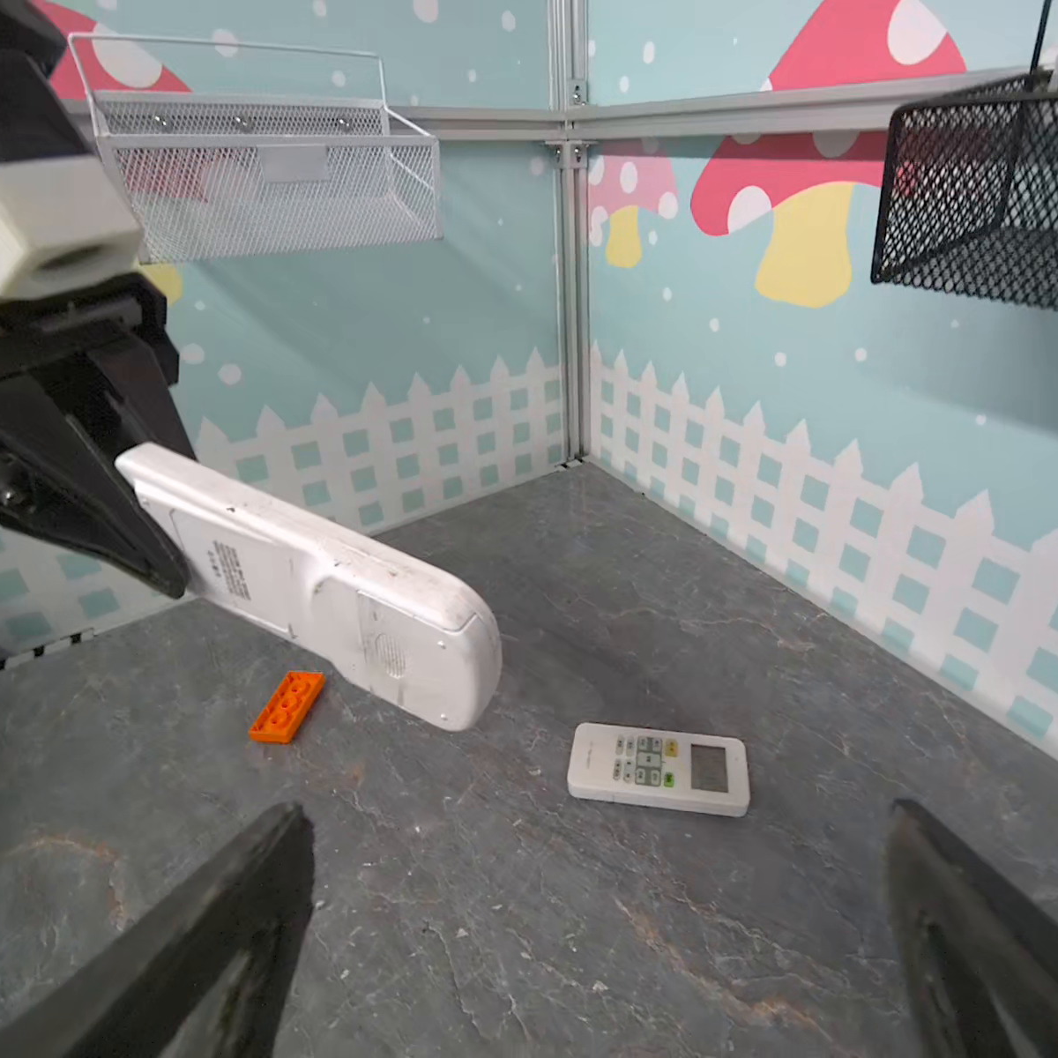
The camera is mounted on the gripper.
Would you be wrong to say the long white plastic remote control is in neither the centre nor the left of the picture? Yes
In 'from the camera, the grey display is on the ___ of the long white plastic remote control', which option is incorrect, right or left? Left
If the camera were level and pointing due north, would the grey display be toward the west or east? East
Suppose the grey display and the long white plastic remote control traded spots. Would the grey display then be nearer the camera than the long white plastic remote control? Yes
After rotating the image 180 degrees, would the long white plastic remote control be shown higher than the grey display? No
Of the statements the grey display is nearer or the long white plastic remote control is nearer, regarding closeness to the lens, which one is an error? The grey display is nearer
